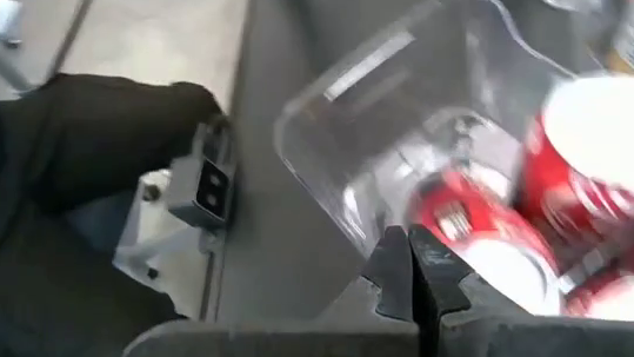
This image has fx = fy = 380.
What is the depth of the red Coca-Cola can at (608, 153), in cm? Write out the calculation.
Physical span ≈ 7.2 cm
Edge pixels: (608, 75), (608, 236)
Span in the image = 236 - 75 = 161 px
Depth = focal length · physical span / span in the image = 380 · 7.2 / 161 = 17.0 cm
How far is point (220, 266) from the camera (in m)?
0.315
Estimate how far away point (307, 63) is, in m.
0.409
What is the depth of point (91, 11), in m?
2.157
